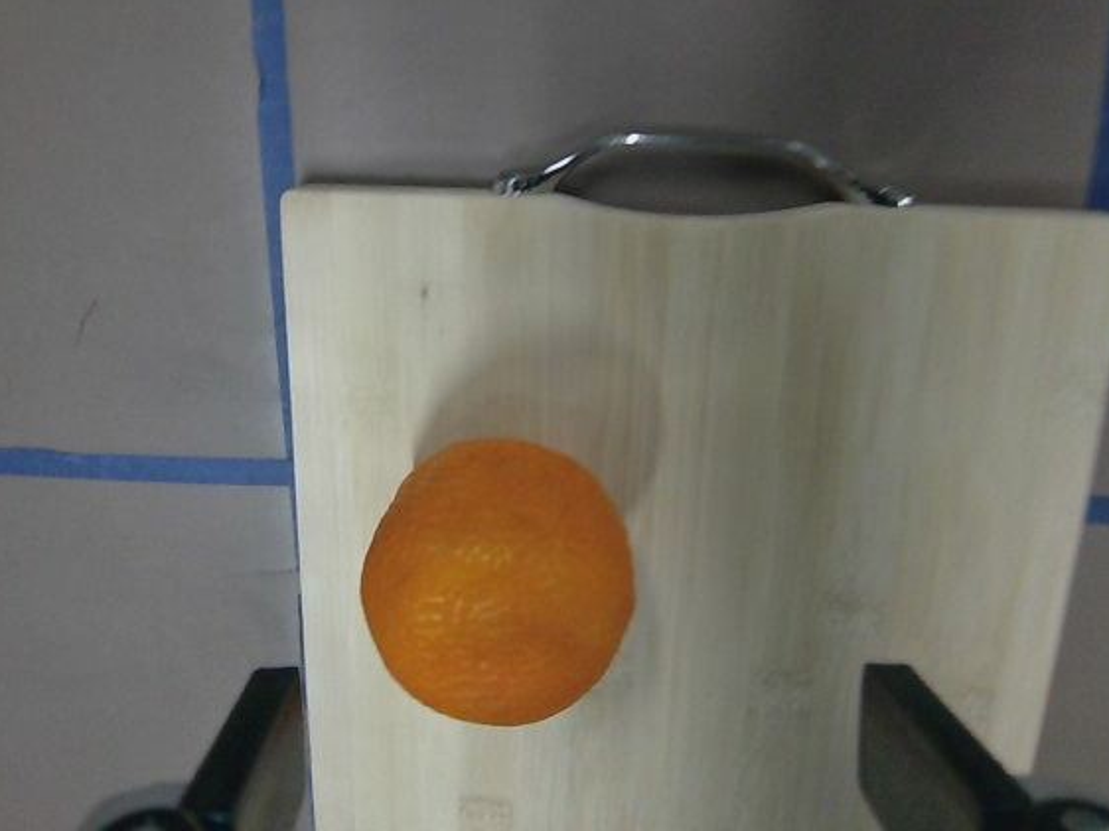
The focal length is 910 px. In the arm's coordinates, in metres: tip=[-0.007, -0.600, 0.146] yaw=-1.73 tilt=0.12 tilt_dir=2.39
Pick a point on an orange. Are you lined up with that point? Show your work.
Orange: at (498, 579)
Going straight down, the gripper lands at: (572, 528)
Offset right in the picture ≈ -0.018 m
Offset up in the picture ≈ -0.009 m
Picture right, in the arm's axes = (cos(yaw), sin(yaw)) = (cos(-1.73), sin(-1.73)) = (-0.159, -0.987)
Picture up, in the arm's axes = (-sin(yaw), cos(yaw)) = (0.987, -0.159)
Move = offset right × picture right + offset up × picture up = -0.018 × (-0.159, -0.987) + (-0.009) × (0.987, -0.159) = (-0.006, 0.019) m
New position = tip + move = (-0.007, -0.600) + (-0.006, 0.019) = (-0.013, -0.581) m
Length of the move = √((-0.006)² + 0.019²) = 0.01992 m
Lined up (within 0.02 m)? 0.01992 < 0.02, so yes
